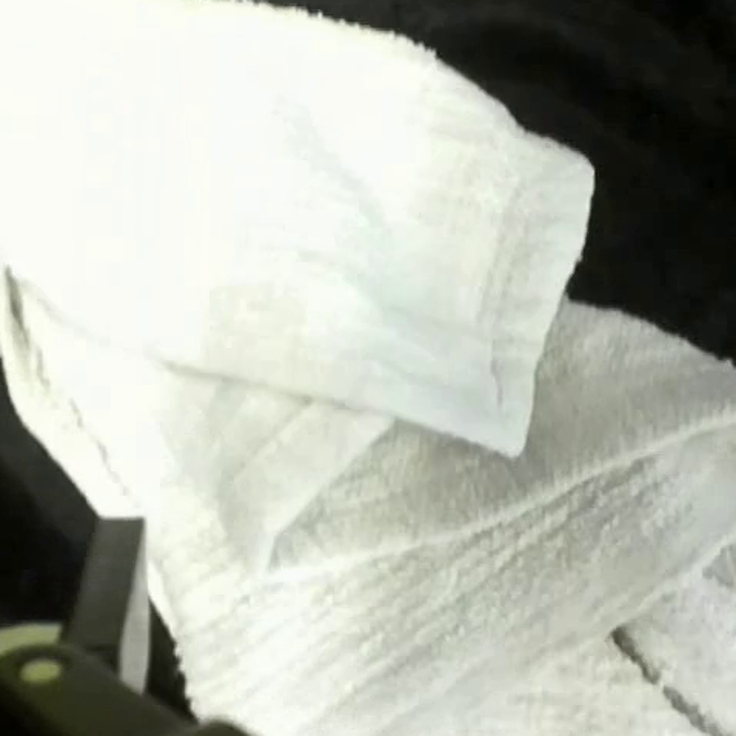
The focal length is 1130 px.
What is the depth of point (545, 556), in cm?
24.1
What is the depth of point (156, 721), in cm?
10.6
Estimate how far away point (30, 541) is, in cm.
27.9
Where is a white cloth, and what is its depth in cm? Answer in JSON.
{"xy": [251, 217], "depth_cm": 23.1}
